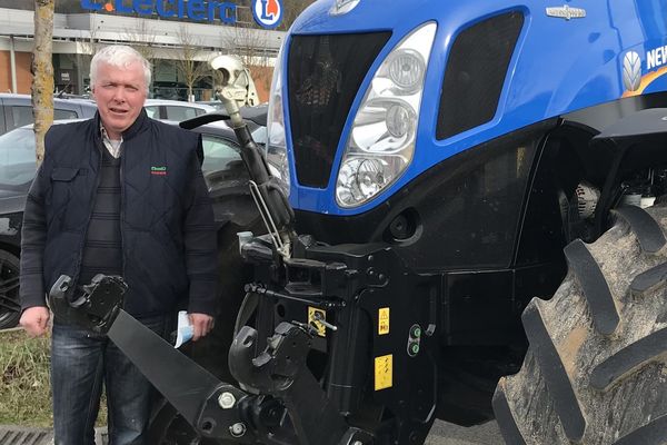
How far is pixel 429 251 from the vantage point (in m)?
2.31

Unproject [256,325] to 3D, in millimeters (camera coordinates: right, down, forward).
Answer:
(-244, 325, 2494)

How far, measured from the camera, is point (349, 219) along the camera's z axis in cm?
228

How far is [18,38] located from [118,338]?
3639cm

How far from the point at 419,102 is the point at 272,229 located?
0.55 metres

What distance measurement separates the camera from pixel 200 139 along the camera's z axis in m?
2.98

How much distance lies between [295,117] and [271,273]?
1.60 feet

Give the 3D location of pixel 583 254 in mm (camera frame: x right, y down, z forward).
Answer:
(593, 75, 1877)

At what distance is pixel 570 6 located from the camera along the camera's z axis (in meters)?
2.26

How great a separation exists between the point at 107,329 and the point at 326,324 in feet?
2.08

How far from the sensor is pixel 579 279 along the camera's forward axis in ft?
5.91

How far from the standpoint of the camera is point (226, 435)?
7.17 feet

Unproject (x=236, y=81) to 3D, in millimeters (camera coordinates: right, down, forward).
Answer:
(-276, -398, 2236)

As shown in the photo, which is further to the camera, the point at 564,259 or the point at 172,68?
the point at 172,68

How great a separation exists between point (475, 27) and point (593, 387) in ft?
3.51

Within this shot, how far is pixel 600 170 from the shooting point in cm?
243

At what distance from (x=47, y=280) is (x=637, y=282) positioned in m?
2.03

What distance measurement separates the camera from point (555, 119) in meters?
2.24

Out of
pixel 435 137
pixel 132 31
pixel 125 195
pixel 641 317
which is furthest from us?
pixel 132 31

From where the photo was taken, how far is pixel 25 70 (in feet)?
121

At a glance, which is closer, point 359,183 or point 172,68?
point 359,183

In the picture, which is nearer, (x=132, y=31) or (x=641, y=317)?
(x=641, y=317)

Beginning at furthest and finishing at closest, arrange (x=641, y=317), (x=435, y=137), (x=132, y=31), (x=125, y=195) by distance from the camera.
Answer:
1. (x=132, y=31)
2. (x=125, y=195)
3. (x=435, y=137)
4. (x=641, y=317)
